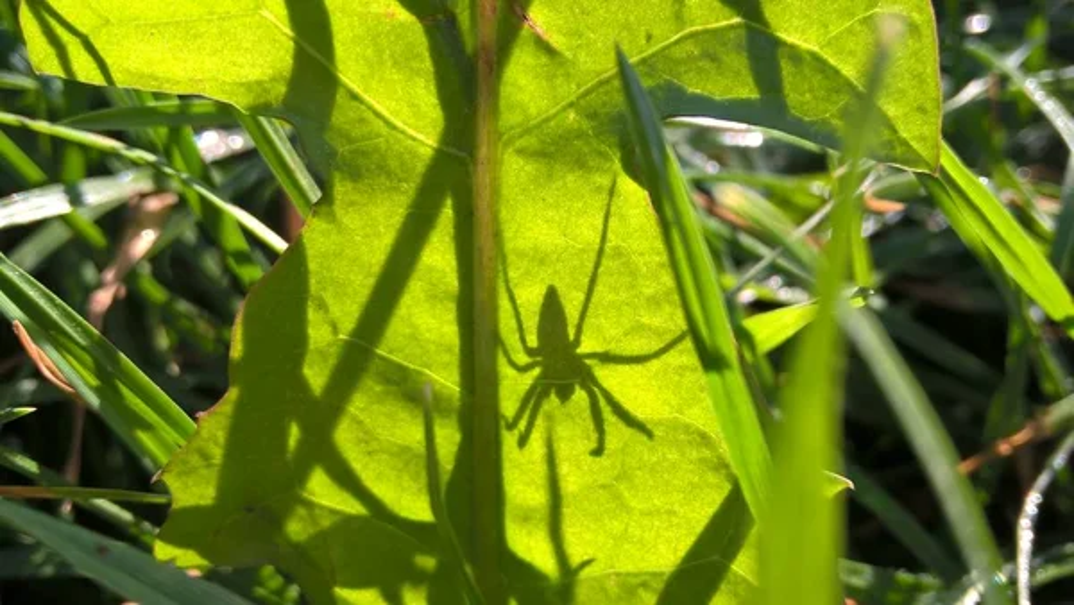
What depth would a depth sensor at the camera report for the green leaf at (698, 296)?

17.5 centimeters

